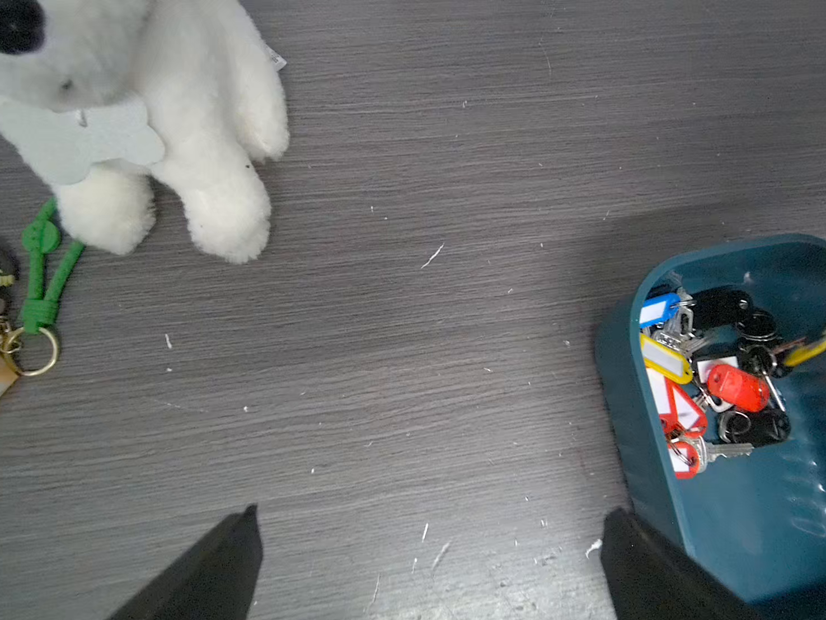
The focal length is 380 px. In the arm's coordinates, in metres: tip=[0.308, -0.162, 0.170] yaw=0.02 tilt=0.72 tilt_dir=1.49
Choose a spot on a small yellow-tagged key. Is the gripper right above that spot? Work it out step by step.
Small yellow-tagged key: at (662, 358)
Spot straight below the gripper: (401, 469)
Offset right in the image ≈ 0.176 m
Offset up in the image ≈ 0.066 m
Image right, in the arm's axes = (cos(yaw), sin(yaw)) = (cos(0.02), sin(0.02)) = (1.000, 0.020)
Image up, in the arm's axes = (-sin(yaw), cos(yaw)) = (-0.020, 1.000)
Move = offset right · image right + offset up · image up = 0.176 · (1.000, 0.020) + 0.066 · (-0.020, 1.000) = (0.175, 0.070) m
New position = tip + move = (0.308, -0.162) + (0.175, 0.070) = (0.483, -0.092) m
Length of the move = √(0.175² + 0.070²) = 0.188 m
Lined up (within 0.02 m)? 0.188 ≥ 0.02, so no
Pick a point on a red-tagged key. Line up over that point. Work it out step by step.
Red-tagged key: at (733, 383)
Spot straight below the gripper: (401, 469)
Offset right in the image ≈ 0.226 m
Offset up in the image ≈ 0.050 m
Image right, in the arm's axes = (cos(yaw), sin(yaw)) = (cos(0.02), sin(0.02)) = (1.000, 0.020)
Image up, in the arm's axes = (-sin(yaw), cos(yaw)) = (-0.020, 1.000)
Move = offset right · image right + offset up · image up = 0.226 · (1.000, 0.020) + 0.050 · (-0.020, 1.000) = (0.225, 0.055) m
New position = tip + move = (0.308, -0.162) + (0.225, 0.055) = (0.533, -0.107) m
Length of the move = √(0.225² + 0.055²) = 0.232 m
Lined up to begin with (within 0.02 m)? 0.232 ≥ 0.02, so no
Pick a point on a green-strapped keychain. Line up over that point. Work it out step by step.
Green-strapped keychain: at (40, 311)
Spot straight below the gripper: (401, 469)
Offset right in the image ≈ -0.235 m
Offset up in the image ≈ 0.094 m
Image right, in the arm's axes = (cos(yaw), sin(yaw)) = (cos(0.02), sin(0.02)) = (1.000, 0.020)
Image up, in the arm's axes = (-sin(yaw), cos(yaw)) = (-0.020, 1.000)
Move = offset right · image right + offset up · image up = -0.235 · (1.000, 0.020) + 0.094 · (-0.020, 1.000) = (-0.237, 0.089) m
New position = tip + move = (0.308, -0.162) + (-0.237, 0.089) = (0.071, -0.073) m
Length of the move = √((-0.237)² + 0.089²) = 0.253 m
Lined up to begin with (within 0.02 m)? 0.253 ≥ 0.02, so no
